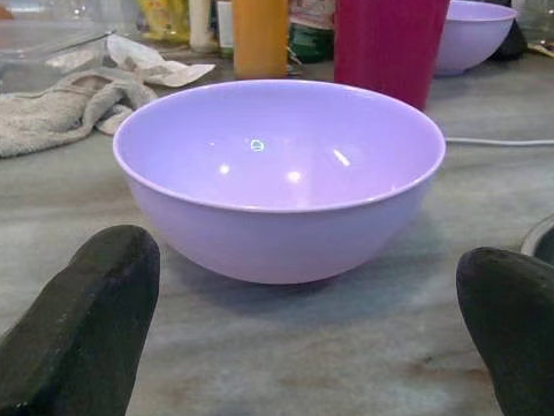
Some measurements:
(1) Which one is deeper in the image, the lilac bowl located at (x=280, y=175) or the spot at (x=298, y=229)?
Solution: lilac bowl located at (x=280, y=175)
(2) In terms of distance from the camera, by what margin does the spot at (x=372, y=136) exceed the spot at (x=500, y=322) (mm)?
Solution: 152
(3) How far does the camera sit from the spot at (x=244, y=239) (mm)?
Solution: 156
